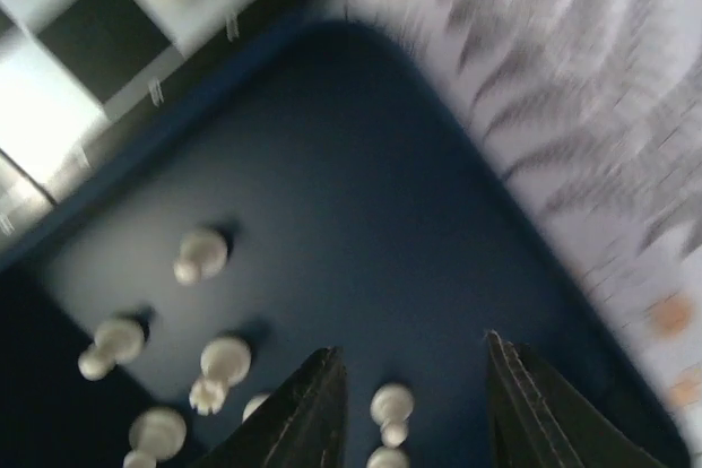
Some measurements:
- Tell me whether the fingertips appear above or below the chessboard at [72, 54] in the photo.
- below
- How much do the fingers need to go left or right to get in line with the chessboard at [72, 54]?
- 4.3 in left
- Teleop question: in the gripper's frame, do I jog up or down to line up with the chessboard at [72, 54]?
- up
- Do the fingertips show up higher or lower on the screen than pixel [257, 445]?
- higher
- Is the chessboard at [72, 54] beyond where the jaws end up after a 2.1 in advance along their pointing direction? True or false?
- true
